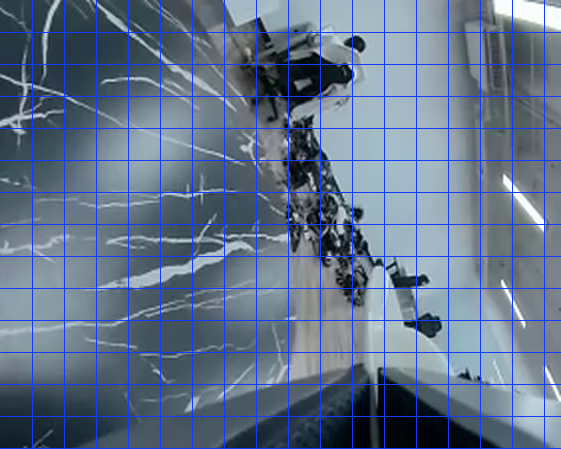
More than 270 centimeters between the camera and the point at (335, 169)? Yes
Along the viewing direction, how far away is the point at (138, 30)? Approximately 40 centimeters
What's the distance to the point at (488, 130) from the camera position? Approximately 387 centimeters
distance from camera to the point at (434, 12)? Approximately 329 centimeters
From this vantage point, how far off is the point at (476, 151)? Approximately 441 centimeters
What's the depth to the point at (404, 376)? Approximately 9 centimeters
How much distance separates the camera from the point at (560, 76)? Approximately 222 centimeters
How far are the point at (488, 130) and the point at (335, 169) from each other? Approximately 263 centimeters
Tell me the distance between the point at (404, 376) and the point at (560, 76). Approximately 411 centimeters
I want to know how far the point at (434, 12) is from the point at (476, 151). Approximately 248 centimeters
